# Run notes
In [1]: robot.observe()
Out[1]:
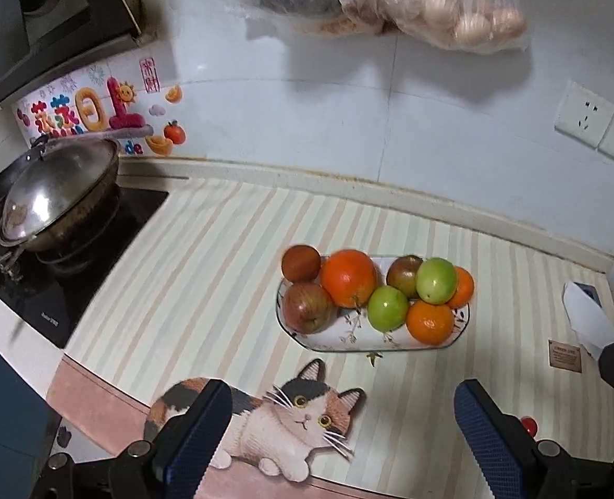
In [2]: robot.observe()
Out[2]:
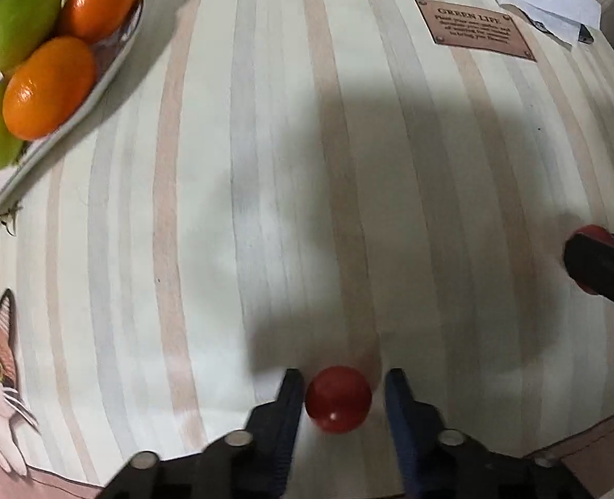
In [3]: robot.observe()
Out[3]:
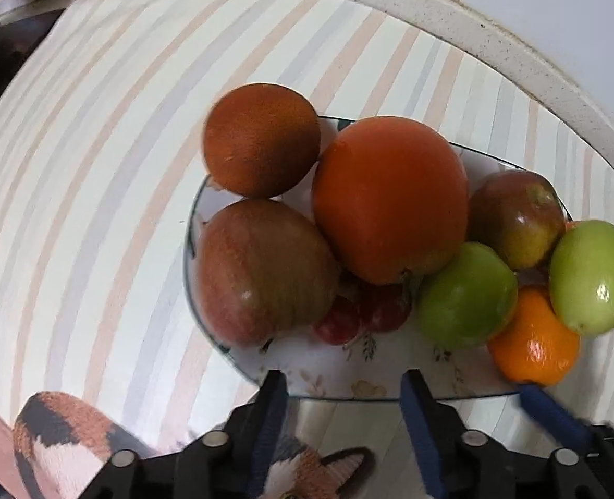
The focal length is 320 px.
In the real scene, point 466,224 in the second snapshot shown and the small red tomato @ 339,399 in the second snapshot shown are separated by 3.7 in, point to point.
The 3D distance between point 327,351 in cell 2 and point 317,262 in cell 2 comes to 1.5 in.
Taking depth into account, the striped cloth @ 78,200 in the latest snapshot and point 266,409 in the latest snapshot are 7.9 in apart.
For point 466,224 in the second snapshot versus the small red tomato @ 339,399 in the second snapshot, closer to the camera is the small red tomato @ 339,399 in the second snapshot.
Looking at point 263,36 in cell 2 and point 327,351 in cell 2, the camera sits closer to point 327,351 in cell 2.
